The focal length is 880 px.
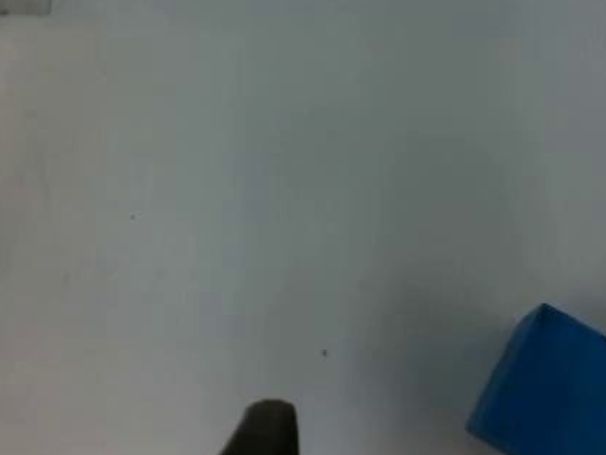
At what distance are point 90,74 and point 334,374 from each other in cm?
17.4

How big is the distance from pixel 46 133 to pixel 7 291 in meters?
0.071

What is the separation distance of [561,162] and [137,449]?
0.698 ft

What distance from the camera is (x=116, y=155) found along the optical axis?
0.390 m

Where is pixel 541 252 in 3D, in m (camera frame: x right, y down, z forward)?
(0.100, 0.010, 0.365)

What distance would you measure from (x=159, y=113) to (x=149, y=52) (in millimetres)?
30

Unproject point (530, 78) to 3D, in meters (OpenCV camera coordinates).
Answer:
(0.101, -0.066, 0.386)

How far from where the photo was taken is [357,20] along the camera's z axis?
1.311 ft

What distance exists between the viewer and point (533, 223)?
0.369 meters

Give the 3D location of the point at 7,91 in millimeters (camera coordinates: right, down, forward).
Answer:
(-132, -61, 402)

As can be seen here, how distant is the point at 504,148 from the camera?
37.8 cm

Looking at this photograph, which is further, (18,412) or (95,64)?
(95,64)

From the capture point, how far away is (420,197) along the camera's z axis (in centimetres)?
37.5

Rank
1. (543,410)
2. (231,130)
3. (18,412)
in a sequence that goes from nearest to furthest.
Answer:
1. (543,410)
2. (18,412)
3. (231,130)

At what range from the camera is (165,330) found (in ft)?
1.205

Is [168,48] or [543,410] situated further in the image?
[168,48]

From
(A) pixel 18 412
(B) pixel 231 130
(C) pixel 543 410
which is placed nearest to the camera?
(C) pixel 543 410

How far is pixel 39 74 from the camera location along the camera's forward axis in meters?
0.403

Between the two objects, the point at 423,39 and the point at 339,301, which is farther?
the point at 423,39

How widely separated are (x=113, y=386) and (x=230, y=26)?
0.167 m

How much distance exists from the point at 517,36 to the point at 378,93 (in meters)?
0.068

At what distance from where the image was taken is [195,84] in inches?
15.60

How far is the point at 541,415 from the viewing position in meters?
0.297
